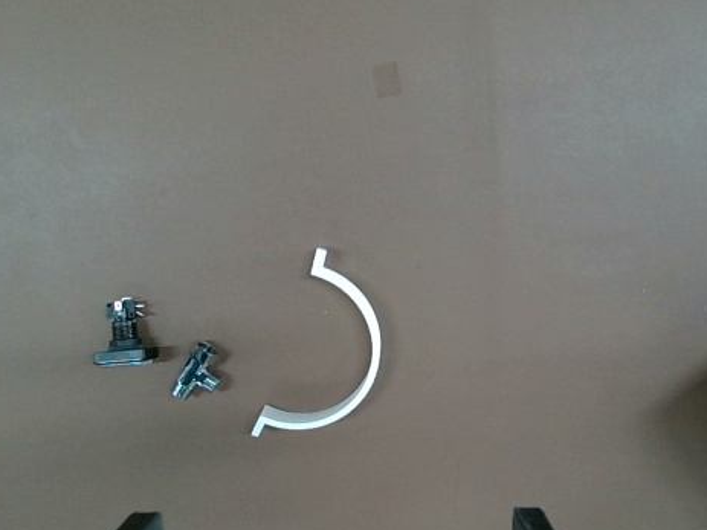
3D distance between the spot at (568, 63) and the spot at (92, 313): 20 in
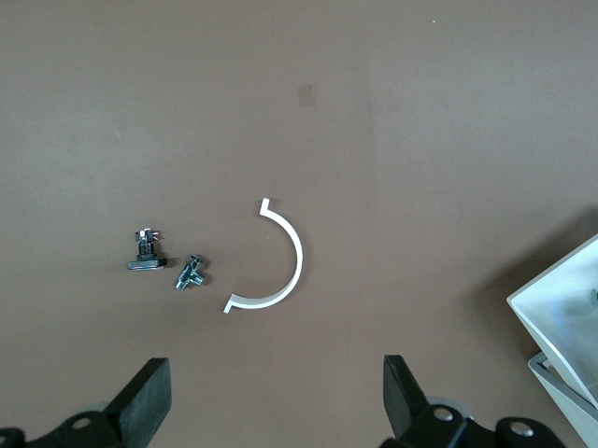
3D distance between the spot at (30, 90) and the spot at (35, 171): 5 in
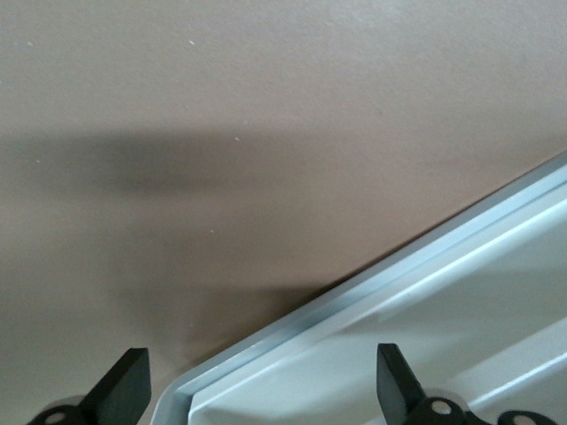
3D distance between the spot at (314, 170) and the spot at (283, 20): 3 in
